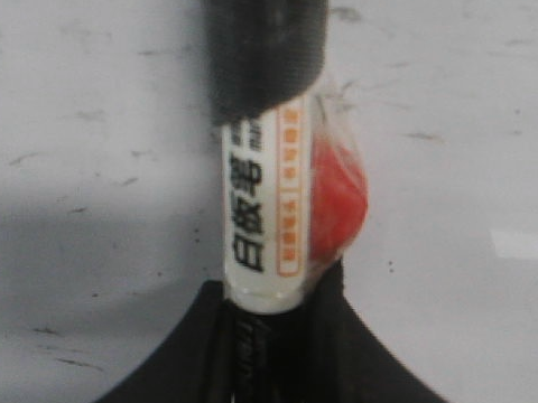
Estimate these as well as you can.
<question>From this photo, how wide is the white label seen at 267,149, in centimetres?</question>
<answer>1.6 cm</answer>
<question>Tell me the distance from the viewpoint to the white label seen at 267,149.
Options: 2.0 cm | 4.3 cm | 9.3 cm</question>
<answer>9.3 cm</answer>
